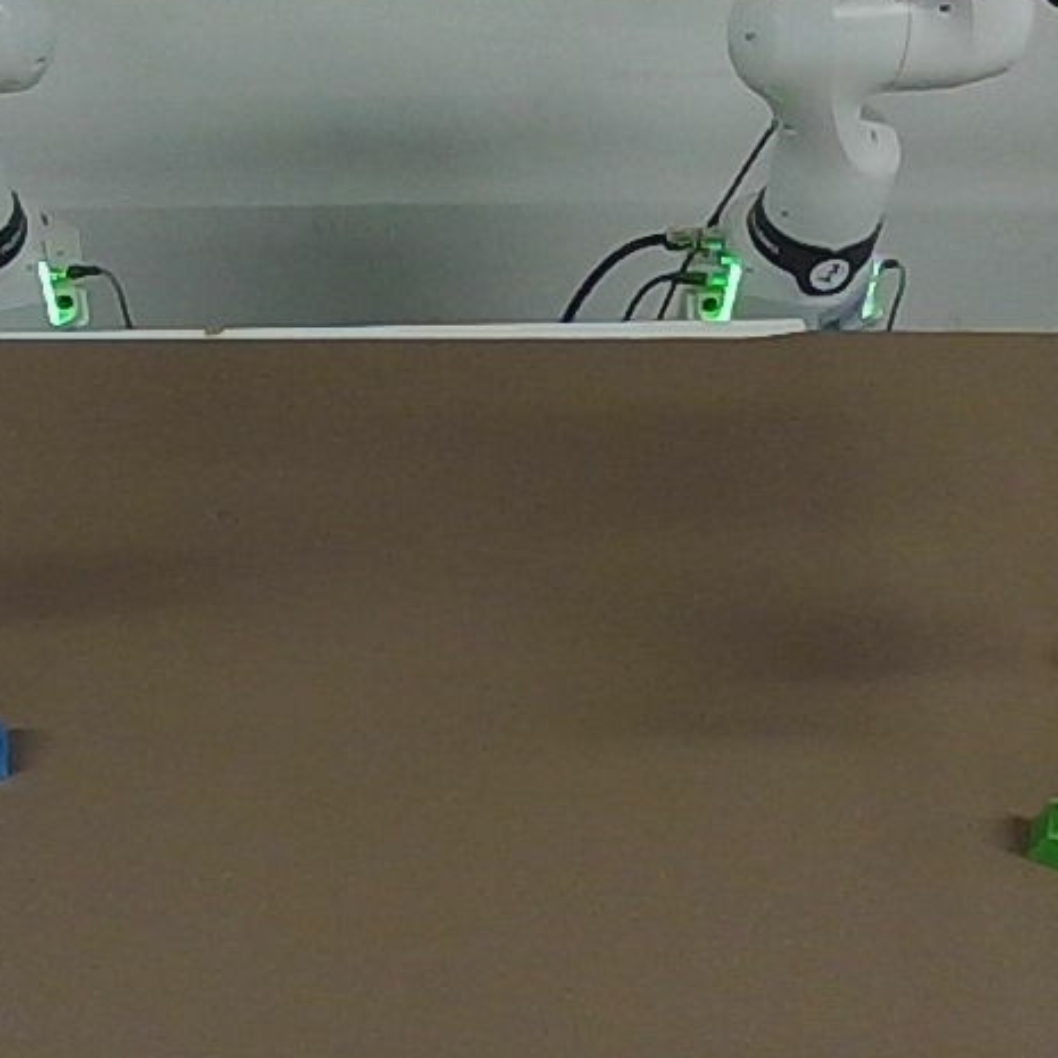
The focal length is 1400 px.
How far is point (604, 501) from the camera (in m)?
1.135
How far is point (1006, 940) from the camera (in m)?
0.920
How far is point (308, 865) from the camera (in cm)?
94.5
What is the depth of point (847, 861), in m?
0.956
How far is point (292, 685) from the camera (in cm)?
103.1
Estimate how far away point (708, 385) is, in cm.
121.5
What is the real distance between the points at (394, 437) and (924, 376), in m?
0.467
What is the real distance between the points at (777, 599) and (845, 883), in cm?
23.8
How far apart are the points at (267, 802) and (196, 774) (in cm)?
5.6
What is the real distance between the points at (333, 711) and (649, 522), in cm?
30.9
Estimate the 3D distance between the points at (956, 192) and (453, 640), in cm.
129.5
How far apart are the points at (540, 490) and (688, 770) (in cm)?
27.3
